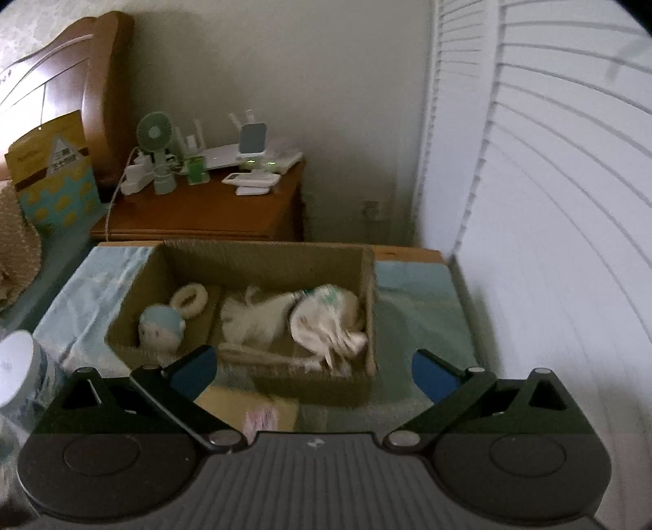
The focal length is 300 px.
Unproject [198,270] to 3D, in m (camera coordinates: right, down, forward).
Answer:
(-0.132, -0.011, 0.317)

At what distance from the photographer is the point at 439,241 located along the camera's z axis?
0.610 metres

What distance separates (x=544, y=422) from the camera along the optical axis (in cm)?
5.3

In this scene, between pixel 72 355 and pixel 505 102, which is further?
pixel 72 355

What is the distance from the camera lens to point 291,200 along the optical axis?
68.3cm

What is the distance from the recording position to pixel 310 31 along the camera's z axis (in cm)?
59.1

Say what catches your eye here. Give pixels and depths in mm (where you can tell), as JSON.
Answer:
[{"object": "white tassel", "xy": [252, 318], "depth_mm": 300}, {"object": "round blue-capped plush", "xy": [160, 326], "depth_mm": 243}, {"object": "white drawstring pouch", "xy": [327, 313], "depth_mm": 263}, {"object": "cardboard box", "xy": [265, 252], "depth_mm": 296}, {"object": "small cream ring", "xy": [189, 299]}]

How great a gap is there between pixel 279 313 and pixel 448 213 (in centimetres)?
42.1

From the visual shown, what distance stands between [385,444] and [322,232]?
98.9 cm

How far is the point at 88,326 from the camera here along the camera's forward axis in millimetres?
302

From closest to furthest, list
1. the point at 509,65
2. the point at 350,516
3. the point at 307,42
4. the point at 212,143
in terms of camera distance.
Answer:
the point at 350,516, the point at 509,65, the point at 307,42, the point at 212,143

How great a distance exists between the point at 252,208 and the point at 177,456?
59.6 centimetres

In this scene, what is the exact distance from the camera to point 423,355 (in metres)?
0.118

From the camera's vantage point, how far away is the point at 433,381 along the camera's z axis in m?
0.108

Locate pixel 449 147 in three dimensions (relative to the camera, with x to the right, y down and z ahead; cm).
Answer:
(26.7, -26.9, 53.3)

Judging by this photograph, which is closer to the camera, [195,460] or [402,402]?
[195,460]

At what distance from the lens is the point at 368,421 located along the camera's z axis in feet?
0.752

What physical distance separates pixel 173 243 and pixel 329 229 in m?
0.752
